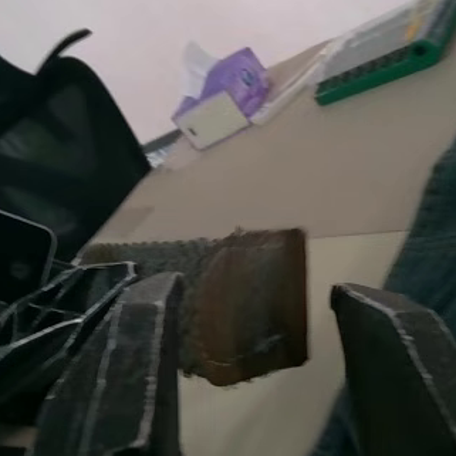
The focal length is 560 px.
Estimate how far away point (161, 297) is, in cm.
8.3
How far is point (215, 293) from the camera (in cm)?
13.0
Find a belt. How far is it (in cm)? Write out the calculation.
Pixel: (246, 297)
Endpoints: (193, 240), (205, 379)
Span in the image = √((205 - 193)² + (379 - 240)²) = 140 px
Actual span ≈ 3.4 cm
Depth = focal length × actual span / span in the image = 560 × 3.4 / 140 = 13.6 cm
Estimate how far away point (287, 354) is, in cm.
13.1
